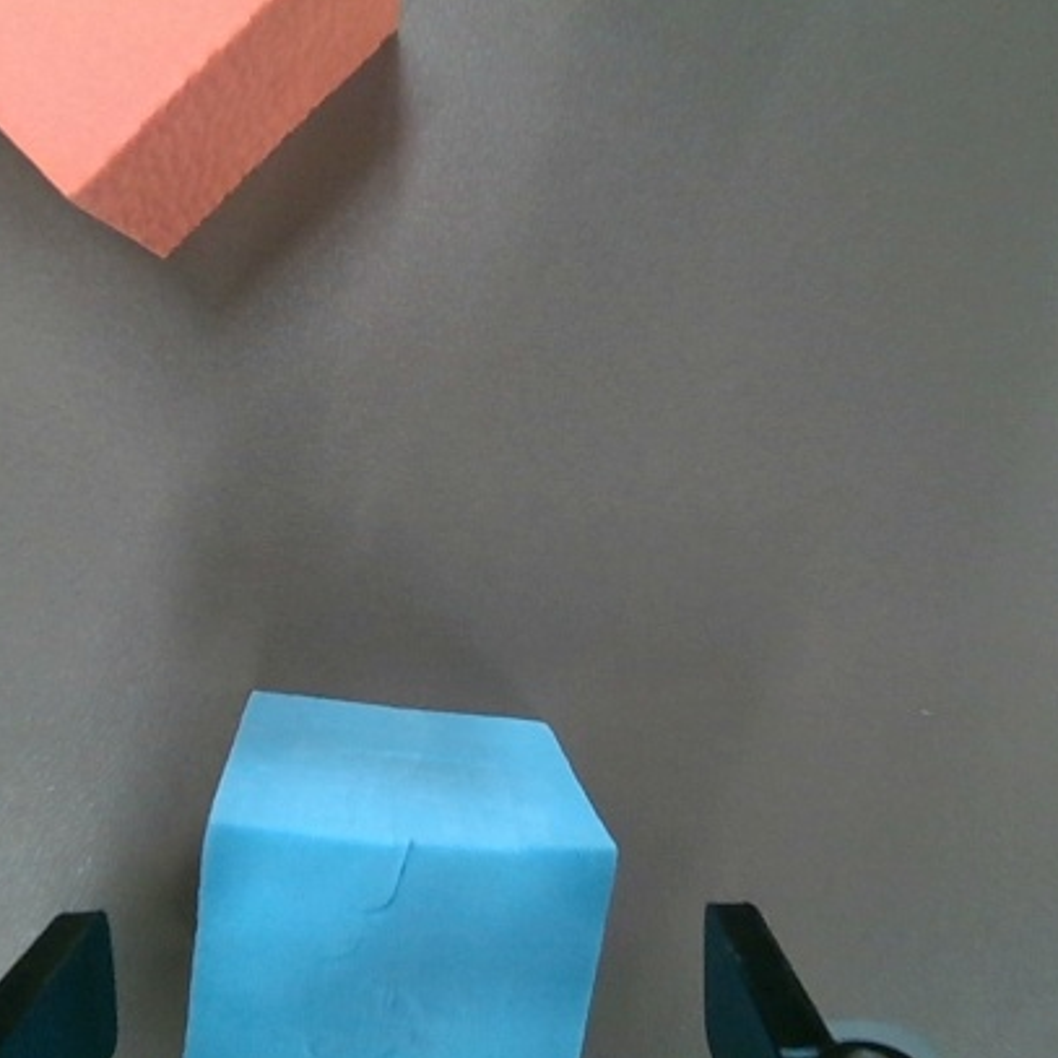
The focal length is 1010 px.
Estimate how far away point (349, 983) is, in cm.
13.9
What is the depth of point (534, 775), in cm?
17.1
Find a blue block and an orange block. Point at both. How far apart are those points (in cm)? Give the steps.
Blue block: at (409, 864), depth ~ 13.8 cm
Orange block: at (144, 61), depth ~ 12.1 cm
Offset across the image ~ 10.7 cm
Depth offset = 13.8 - 12.1 = 1.7 cm
Distance = sqrt(offset across the image**2 + depth offset**2) = sqrt(10.7**2 + 1.7**2) = 10.8 cm
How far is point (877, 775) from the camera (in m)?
0.216
